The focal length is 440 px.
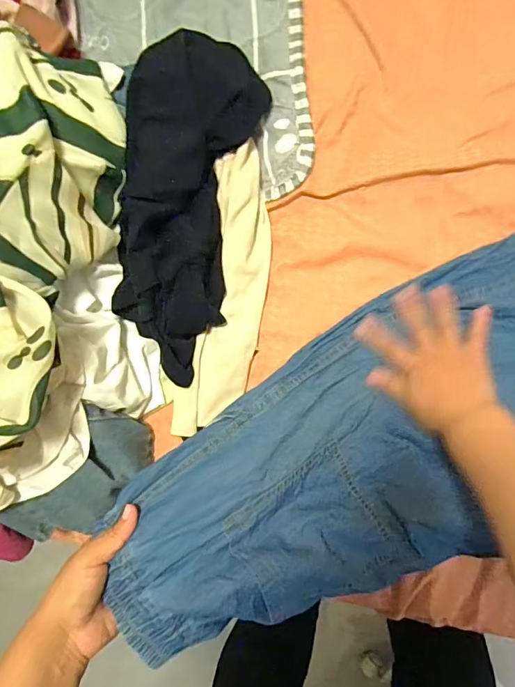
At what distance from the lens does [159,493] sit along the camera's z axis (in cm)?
41.3

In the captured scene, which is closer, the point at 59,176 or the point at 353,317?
the point at 59,176

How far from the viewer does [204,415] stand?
507mm

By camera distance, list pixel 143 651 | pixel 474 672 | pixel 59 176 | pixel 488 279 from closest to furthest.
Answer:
pixel 143 651 → pixel 59 176 → pixel 488 279 → pixel 474 672

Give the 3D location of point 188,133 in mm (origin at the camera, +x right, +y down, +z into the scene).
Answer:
(-76, -229, 478)

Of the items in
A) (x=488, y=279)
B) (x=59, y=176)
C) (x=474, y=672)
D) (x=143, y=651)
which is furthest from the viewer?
(x=474, y=672)

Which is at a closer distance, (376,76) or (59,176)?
(59,176)

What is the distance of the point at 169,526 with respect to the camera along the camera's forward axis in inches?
15.62

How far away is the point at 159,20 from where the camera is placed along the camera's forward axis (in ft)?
1.869

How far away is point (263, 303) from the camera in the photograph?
1.699ft

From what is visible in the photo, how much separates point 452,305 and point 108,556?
0.423 m

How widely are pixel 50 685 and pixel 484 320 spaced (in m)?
0.507

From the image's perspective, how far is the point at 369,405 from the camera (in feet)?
1.628

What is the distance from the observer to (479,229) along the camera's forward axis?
1.628 ft

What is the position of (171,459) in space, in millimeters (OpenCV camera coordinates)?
(-84, 113, 428)

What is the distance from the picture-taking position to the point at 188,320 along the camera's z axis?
480 millimetres

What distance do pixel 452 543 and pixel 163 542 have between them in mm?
295

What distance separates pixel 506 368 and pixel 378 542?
0.227m

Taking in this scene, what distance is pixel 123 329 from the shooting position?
1.664 feet

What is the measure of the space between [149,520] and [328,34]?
22.45 inches

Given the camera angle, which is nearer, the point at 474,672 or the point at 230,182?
the point at 230,182

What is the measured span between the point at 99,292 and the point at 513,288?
1.493ft

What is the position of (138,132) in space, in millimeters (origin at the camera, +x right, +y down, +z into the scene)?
(-127, -226, 470)
